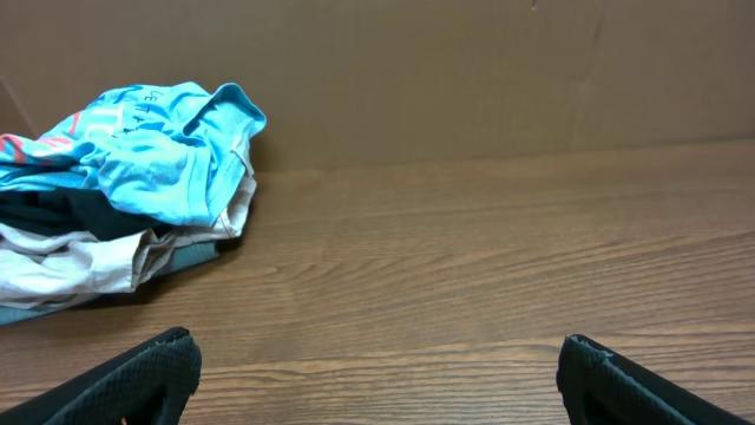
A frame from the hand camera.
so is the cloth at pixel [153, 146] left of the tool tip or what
yes

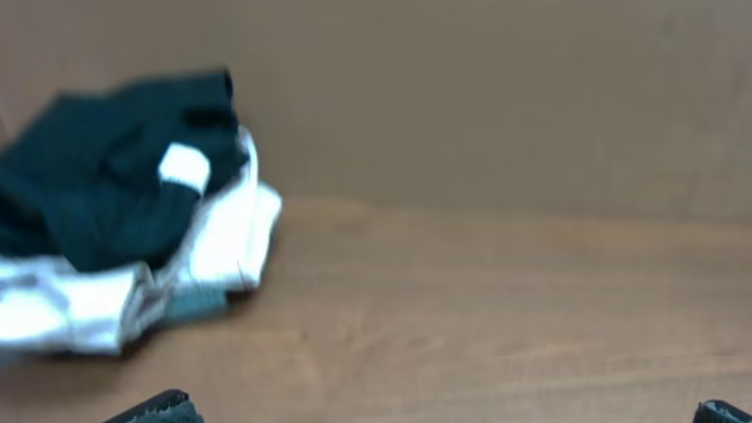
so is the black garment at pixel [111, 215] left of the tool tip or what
yes

